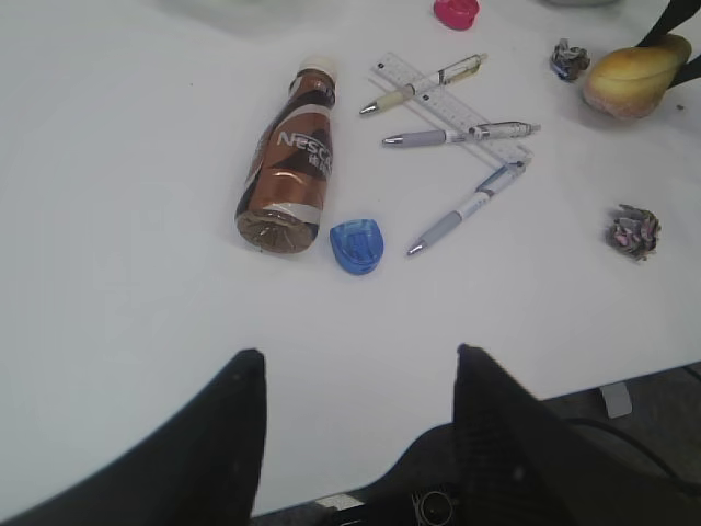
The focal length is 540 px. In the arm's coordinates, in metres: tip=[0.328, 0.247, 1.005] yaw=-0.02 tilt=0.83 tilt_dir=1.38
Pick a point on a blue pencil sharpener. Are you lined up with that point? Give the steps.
Blue pencil sharpener: at (356, 240)
Where the gripper would land if it went straight down: (281, 461)
Error right in the image ≈ 0.043 m
Error up in the image ≈ 0.151 m
Image right, in the arm's axes = (cos(yaw), sin(yaw)) = (cos(-0.02), sin(-0.02)) = (1.000, -0.020)
Image up, in the arm's axes = (-sin(yaw), cos(yaw)) = (0.020, 1.000)
Move = error right × image right + error up × image up = 0.043 × (1.000, -0.020) + 0.151 × (0.020, 1.000) = (0.046, 0.150) m
New position = tip + move = (0.328, 0.247) + (0.046, 0.150) = (0.374, 0.397) m
Distance to move = √(0.046² + 0.150²) = 0.157 m
Lined up (within 0.02 m)? 0.157 ≥ 0.02, so no
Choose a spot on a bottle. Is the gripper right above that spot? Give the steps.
Bottle: at (278, 213)
Where the gripper would land if it went straight down: (281, 461)
Error right in the image ≈ -0.016 m
Error up in the image ≈ 0.147 m
Image right, in the arm's axes = (cos(yaw), sin(yaw)) = (cos(-0.02), sin(-0.02)) = (1.000, -0.020)
Image up, in the arm's axes = (-sin(yaw), cos(yaw)) = (0.020, 1.000)
Move = error right × image right + error up × image up = -0.016 × (1.000, -0.020) + 0.147 × (0.020, 1.000) = (-0.013, 0.147) m
New position = tip + move = (0.328, 0.247) + (-0.013, 0.147) = (0.315, 0.394) m
Distance to move = √((-0.013)² + 0.147²) = 0.148 m
Lined up (within 0.02 m)? 0.148 ≥ 0.02, so no
